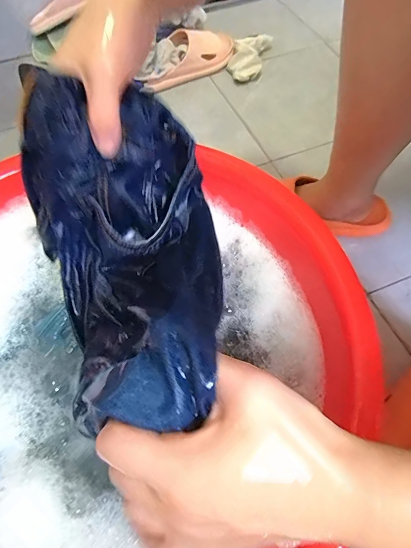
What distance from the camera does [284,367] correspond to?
1.151 feet

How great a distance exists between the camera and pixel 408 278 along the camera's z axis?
1.723ft

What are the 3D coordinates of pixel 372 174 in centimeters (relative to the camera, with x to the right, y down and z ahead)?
(21.6, -12.9, 46.4)

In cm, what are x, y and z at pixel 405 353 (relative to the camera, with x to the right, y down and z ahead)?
(25.7, 10.3, 46.1)

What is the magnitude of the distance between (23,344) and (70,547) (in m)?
0.193

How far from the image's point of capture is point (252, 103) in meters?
0.763

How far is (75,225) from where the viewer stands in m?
0.313

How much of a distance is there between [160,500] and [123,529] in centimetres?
15.7

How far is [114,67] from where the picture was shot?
241 millimetres

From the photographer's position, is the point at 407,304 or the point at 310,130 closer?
the point at 407,304

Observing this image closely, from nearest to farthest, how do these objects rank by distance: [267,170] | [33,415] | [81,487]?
[81,487] → [33,415] → [267,170]

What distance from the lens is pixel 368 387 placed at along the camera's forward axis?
289 millimetres

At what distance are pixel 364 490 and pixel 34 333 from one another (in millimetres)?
348

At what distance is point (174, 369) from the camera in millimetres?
179

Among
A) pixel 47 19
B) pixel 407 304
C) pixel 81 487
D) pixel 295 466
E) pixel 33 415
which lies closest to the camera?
pixel 295 466

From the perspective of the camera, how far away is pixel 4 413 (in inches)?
13.36

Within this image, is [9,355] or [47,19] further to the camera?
[47,19]

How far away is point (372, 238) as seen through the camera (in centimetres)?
55.4

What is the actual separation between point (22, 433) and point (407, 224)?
59.7 cm

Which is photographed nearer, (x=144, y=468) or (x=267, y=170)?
(x=144, y=468)

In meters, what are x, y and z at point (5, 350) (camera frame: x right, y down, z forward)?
(-0.209, 0.080, 0.374)

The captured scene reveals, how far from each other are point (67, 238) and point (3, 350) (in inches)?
6.01

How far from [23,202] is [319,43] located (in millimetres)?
789
